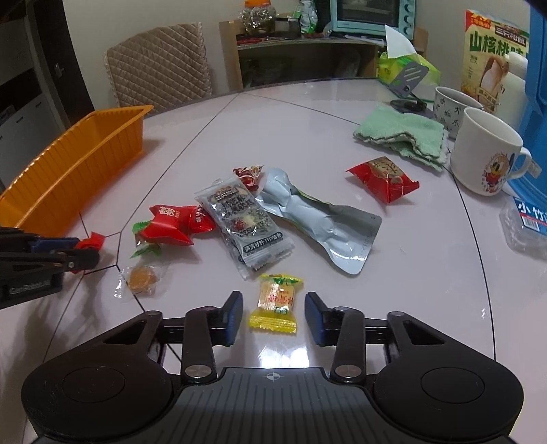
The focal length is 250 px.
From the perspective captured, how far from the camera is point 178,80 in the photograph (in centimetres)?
86.0

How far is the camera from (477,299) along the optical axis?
0.159 m

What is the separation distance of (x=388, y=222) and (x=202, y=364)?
0.208 meters

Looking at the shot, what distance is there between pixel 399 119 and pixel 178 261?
0.337m

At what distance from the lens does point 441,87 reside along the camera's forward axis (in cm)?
30.4

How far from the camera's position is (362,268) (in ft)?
0.631

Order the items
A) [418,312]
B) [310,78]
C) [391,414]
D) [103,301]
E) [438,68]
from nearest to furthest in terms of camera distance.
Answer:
[391,414], [418,312], [103,301], [438,68], [310,78]

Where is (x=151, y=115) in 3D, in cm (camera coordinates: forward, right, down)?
(45.7, -26.0, -25.8)

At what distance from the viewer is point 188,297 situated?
7.40 inches

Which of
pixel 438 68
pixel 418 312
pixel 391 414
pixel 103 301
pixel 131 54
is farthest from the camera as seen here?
pixel 438 68

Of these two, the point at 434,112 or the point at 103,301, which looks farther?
the point at 434,112

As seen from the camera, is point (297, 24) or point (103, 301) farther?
point (297, 24)

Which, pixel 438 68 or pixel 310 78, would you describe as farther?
pixel 310 78

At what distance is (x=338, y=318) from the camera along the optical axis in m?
0.096

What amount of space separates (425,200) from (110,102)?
56.59 inches

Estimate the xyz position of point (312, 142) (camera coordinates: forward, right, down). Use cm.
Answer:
(31.5, 5.1, -12.2)

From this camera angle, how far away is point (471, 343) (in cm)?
13.8

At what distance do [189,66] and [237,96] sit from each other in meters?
0.610

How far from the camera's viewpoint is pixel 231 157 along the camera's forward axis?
0.306m

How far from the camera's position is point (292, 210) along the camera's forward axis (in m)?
0.210

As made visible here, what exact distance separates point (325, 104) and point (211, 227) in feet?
1.064

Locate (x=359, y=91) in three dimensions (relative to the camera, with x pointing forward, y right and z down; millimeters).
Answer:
(450, 177, -301)

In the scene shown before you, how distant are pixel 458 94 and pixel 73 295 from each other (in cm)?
60.7
